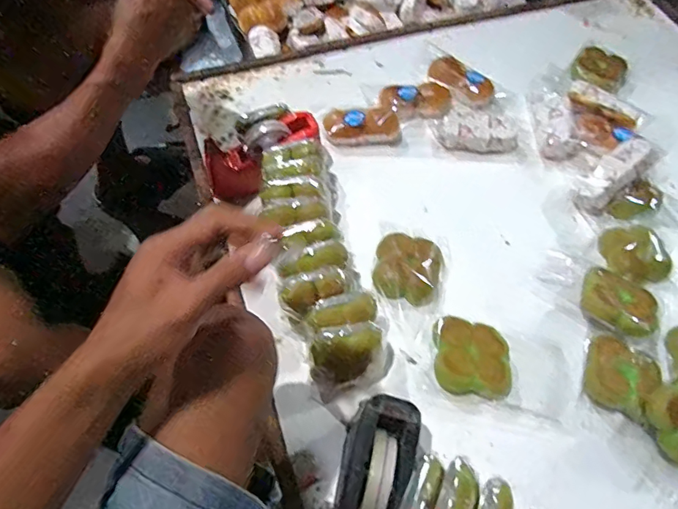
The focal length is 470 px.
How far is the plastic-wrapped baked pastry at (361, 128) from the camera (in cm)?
89.6
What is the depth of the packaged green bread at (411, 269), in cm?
73.5
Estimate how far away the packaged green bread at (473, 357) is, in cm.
65.7
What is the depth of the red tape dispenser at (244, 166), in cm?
80.6
